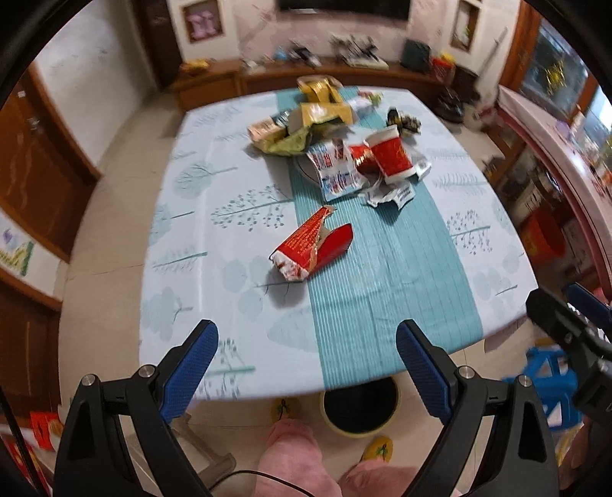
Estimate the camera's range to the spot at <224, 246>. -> 308 millimeters
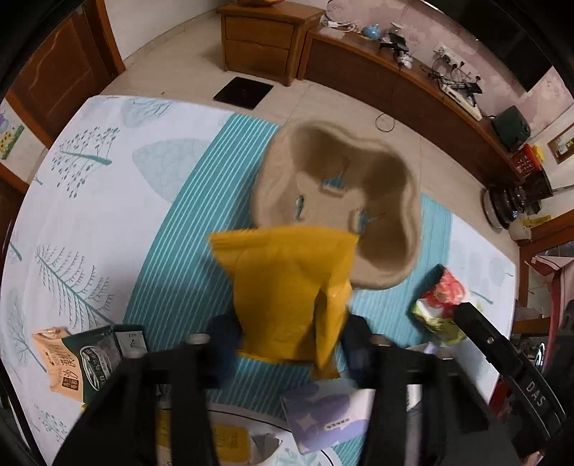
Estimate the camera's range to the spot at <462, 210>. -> 1026 millimeters
